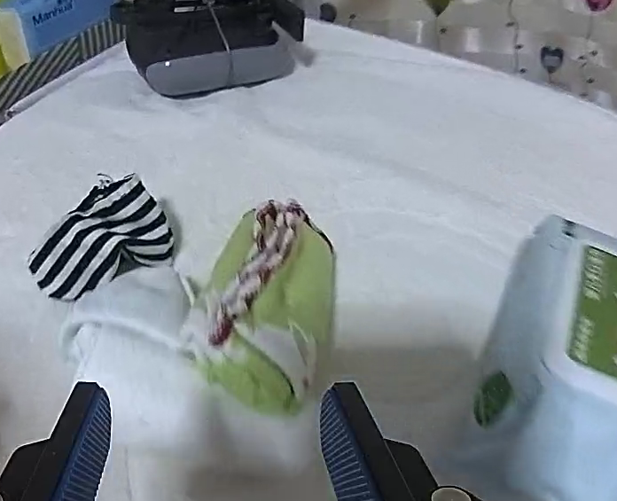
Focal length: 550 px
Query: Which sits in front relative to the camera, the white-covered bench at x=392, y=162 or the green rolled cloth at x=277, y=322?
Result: The green rolled cloth.
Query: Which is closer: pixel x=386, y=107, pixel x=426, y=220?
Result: Pixel x=426, y=220.
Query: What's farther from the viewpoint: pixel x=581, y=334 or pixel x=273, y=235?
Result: Pixel x=273, y=235.
